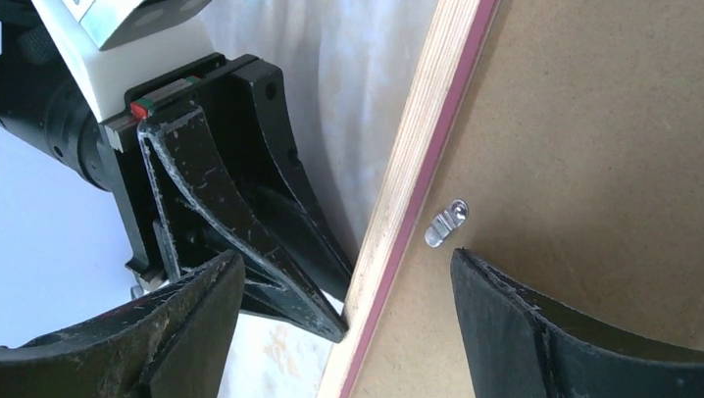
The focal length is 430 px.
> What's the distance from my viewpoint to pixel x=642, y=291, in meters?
0.114 m
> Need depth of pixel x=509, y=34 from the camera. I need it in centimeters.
13.1 cm
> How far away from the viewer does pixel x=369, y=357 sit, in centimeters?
19.9 cm
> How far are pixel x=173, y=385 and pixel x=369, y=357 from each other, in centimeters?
12.4 cm
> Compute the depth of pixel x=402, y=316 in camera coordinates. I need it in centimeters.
18.4 cm
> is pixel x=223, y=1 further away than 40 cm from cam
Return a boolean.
false
